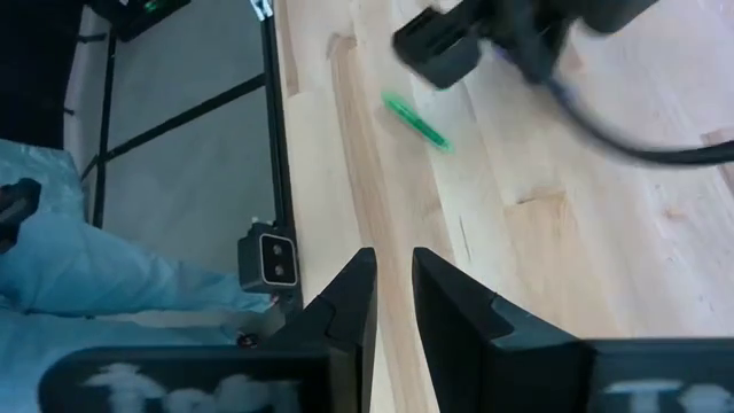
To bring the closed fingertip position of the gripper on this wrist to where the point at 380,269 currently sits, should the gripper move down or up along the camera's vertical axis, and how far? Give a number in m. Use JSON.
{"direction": "down", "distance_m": 0.036}

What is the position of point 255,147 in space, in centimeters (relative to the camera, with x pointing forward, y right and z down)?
(154.1, -45.3, -23.3)

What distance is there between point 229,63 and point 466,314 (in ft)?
6.364

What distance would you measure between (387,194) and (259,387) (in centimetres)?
29.4

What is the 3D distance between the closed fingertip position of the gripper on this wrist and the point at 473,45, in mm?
157

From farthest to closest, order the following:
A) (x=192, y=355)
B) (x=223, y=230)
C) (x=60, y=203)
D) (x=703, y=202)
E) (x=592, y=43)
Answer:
(x=60, y=203) → (x=223, y=230) → (x=592, y=43) → (x=703, y=202) → (x=192, y=355)

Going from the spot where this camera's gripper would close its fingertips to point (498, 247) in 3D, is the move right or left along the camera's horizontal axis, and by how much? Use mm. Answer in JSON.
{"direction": "right", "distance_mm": 89}

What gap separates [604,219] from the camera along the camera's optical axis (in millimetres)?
255

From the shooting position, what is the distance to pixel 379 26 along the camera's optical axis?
38.2 centimetres

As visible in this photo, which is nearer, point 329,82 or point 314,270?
point 314,270

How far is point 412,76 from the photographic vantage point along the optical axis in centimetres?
35.0

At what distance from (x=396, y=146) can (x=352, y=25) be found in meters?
0.156

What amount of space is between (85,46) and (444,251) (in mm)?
3093

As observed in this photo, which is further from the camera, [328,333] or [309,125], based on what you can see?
[309,125]

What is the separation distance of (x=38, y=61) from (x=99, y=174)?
89.7 cm

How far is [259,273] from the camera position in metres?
0.295

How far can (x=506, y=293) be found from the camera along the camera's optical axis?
0.881ft

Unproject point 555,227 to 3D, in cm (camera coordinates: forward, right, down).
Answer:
(26.7, 13.6, 1.7)

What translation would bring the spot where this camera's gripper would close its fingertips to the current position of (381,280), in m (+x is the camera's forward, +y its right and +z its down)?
(0.201, 0.003, 0.045)

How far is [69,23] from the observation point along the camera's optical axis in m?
2.446

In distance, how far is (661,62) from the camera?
266mm

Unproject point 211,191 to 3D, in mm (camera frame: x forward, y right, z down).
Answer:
(1585, -651, -55)

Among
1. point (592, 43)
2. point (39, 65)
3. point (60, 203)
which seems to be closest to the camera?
point (592, 43)

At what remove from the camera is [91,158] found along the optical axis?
2065 mm

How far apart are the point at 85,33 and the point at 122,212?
5.101 ft

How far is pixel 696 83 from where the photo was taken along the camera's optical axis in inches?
9.98
